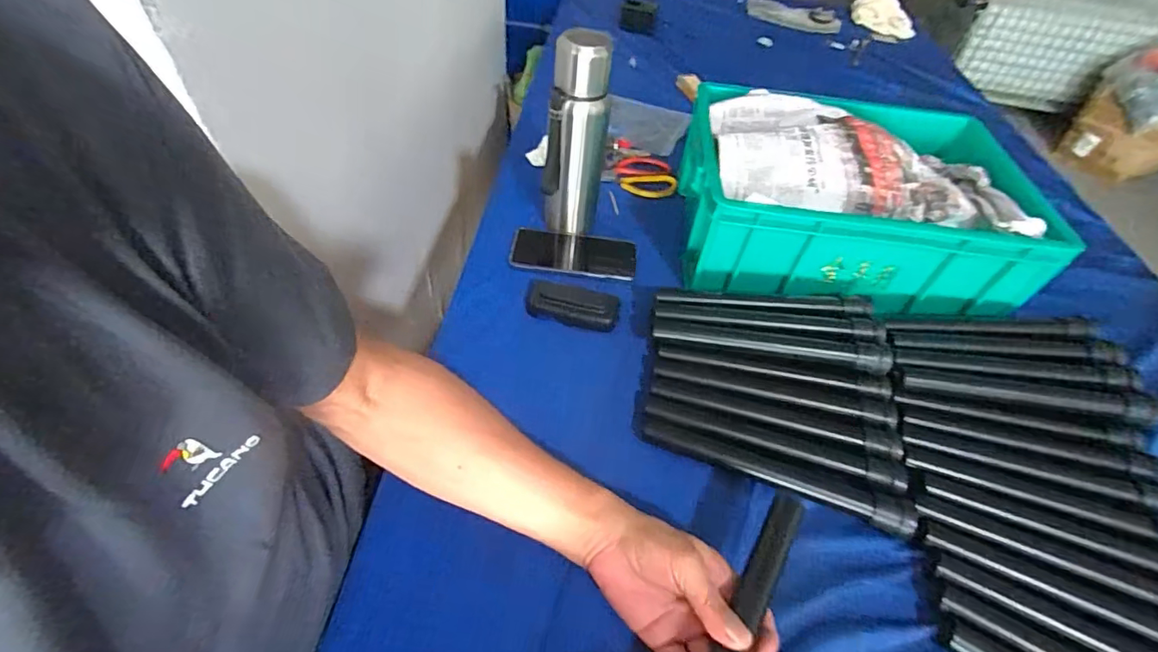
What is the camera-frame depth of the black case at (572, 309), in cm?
61.5
